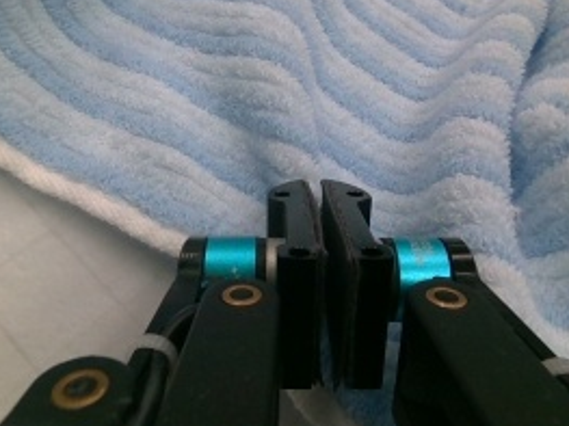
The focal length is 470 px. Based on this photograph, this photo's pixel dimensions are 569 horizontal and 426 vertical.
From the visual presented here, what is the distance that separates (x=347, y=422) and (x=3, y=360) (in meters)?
0.068

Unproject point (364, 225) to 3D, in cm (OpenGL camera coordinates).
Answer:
(1.4, -0.2, -8.4)

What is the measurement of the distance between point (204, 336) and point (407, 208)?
0.214 ft

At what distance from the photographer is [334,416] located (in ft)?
0.280

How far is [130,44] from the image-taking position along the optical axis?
0.122 metres

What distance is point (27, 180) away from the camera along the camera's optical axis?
0.358 feet

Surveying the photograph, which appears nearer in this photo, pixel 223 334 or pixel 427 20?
pixel 223 334

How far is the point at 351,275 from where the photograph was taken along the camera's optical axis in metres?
0.076

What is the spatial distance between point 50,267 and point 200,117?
48 millimetres

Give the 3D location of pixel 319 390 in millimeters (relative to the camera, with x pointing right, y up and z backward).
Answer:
(6, -32, -86)

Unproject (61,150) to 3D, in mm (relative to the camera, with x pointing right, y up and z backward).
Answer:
(-55, 16, -114)

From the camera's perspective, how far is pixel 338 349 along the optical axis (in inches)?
3.22

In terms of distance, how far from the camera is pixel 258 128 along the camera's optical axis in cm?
11.2

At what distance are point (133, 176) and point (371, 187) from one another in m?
0.058

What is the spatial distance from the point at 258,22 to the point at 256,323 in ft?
0.305

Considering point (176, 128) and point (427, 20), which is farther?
point (427, 20)

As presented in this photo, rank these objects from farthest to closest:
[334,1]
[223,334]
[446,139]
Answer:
[334,1] → [446,139] → [223,334]

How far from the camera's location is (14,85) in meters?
0.118

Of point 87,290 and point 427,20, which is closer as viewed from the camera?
point 87,290

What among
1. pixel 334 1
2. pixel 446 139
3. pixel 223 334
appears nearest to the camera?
pixel 223 334

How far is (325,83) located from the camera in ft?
0.452

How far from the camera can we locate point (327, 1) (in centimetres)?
16.0
